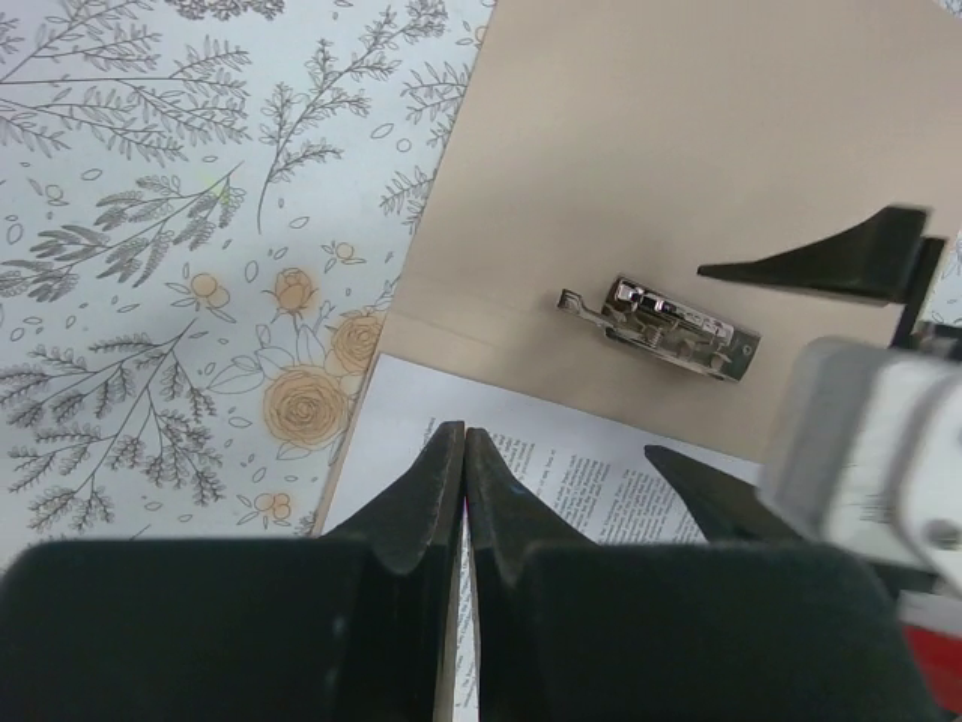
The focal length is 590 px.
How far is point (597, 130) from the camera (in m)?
0.29
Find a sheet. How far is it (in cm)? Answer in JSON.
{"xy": [579, 459], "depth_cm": 32.0}
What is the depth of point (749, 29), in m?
0.29
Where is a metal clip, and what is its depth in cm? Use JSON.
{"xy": [639, 316], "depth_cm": 30.4}
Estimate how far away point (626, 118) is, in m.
0.29
